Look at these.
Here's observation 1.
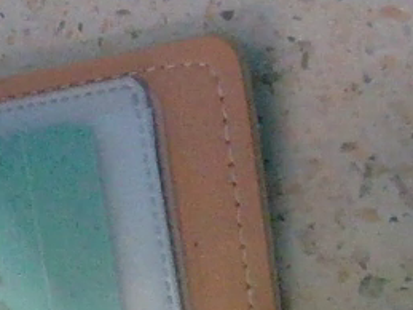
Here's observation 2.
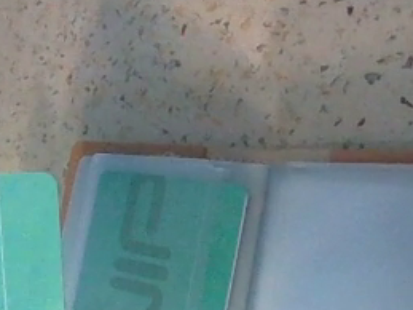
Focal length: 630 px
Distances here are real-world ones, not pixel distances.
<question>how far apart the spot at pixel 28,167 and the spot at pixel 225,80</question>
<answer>9.7 centimetres</answer>
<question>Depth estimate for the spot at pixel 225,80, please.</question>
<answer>19.4 centimetres</answer>
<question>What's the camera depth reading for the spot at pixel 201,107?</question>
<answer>19.7 centimetres</answer>
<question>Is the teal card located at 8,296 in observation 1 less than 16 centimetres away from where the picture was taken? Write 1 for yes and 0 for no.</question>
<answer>1</answer>
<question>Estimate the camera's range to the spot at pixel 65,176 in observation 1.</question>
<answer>9.6 centimetres</answer>
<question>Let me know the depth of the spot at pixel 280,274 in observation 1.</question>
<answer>9.2 centimetres</answer>
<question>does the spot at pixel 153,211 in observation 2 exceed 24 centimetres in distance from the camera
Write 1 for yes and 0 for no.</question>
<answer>0</answer>
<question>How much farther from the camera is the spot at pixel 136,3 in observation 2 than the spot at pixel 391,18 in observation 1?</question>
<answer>14.4 centimetres</answer>
